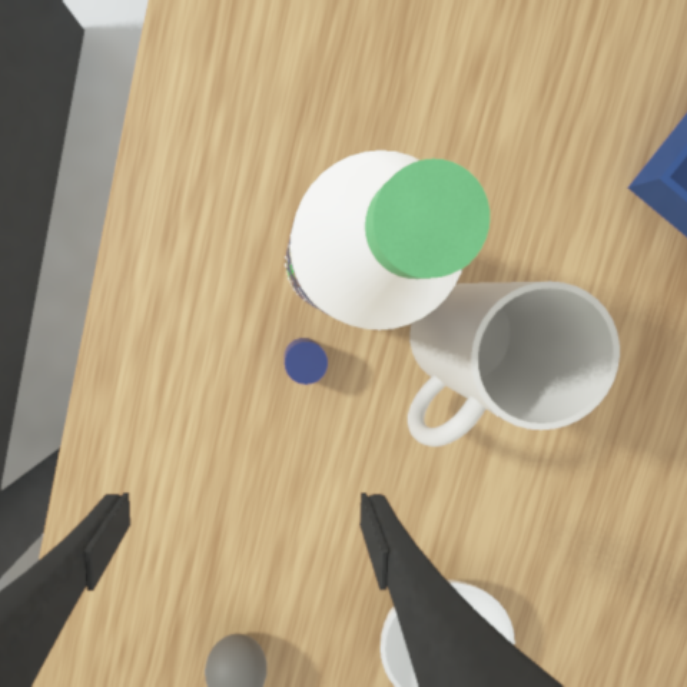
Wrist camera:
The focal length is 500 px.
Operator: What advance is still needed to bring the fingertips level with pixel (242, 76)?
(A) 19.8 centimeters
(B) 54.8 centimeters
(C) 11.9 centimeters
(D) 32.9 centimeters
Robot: (A) 19.8 centimeters
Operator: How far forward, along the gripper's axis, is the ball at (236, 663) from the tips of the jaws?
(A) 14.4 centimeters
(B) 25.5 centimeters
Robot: (A) 14.4 centimeters
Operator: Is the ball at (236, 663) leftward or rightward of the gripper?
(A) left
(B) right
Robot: (A) left
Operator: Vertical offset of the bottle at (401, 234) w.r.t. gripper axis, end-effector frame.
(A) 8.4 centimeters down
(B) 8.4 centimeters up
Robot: (B) 8.4 centimeters up
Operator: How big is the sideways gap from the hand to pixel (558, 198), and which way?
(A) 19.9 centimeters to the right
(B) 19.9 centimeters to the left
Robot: (A) 19.9 centimeters to the right
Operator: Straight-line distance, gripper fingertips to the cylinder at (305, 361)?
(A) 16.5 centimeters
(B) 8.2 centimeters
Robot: (A) 16.5 centimeters
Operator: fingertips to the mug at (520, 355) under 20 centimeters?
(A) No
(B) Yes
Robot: (A) No
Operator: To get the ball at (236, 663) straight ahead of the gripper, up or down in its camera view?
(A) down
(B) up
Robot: (A) down
